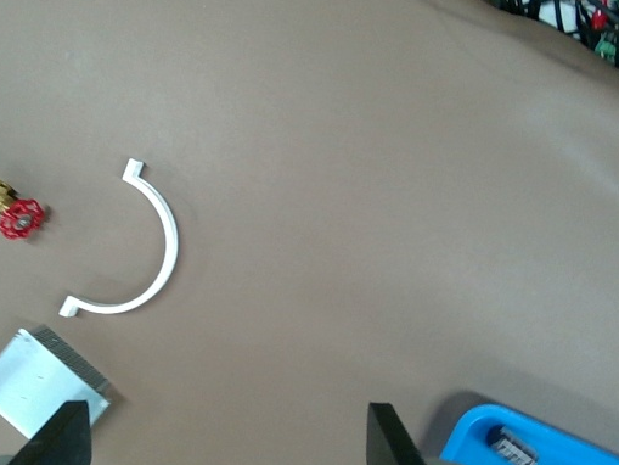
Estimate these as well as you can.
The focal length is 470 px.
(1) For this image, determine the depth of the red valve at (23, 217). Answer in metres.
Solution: ~0.522 metres
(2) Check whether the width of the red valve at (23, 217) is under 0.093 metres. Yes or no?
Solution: Yes
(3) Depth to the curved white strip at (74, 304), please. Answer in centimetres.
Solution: ~54.0 centimetres
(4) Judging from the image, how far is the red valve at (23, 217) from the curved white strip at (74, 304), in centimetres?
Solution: ~11.3 centimetres
